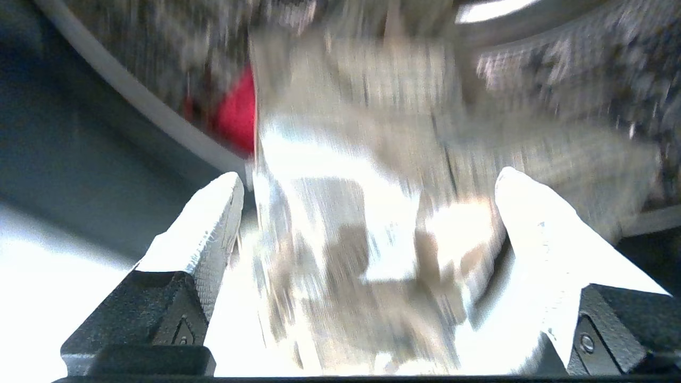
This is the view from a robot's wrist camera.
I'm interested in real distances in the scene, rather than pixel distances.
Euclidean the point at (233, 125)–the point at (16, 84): 0.144m
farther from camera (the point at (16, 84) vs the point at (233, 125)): The point at (233, 125)
